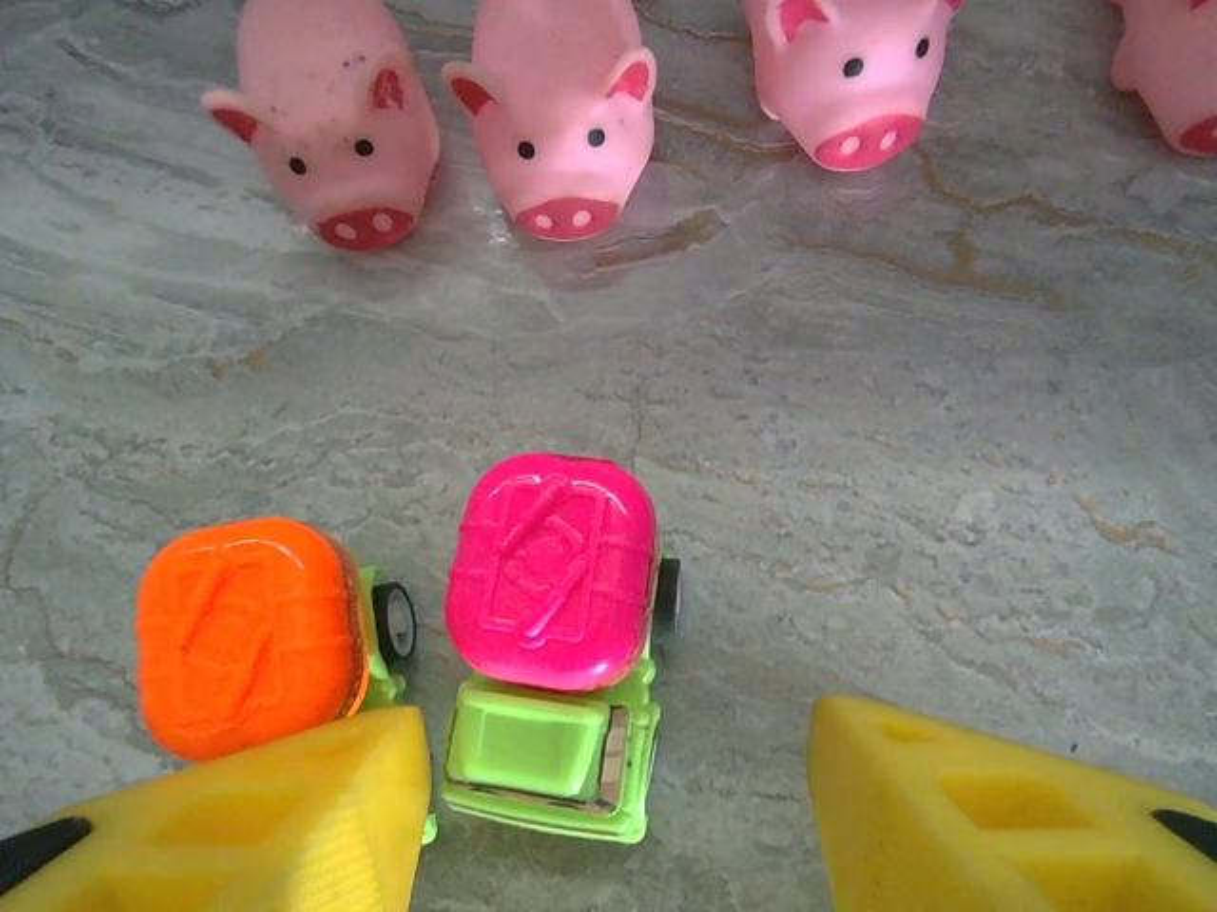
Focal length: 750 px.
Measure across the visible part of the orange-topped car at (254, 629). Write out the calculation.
Real size: about 3.7 cm
Edge pixels: (137, 664), (402, 586)
Size in pixels = sqrt((402 - 137)^2 + (664 - 586)^2) = 276 px
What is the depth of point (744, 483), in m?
0.123
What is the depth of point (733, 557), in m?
0.121
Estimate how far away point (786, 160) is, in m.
0.136
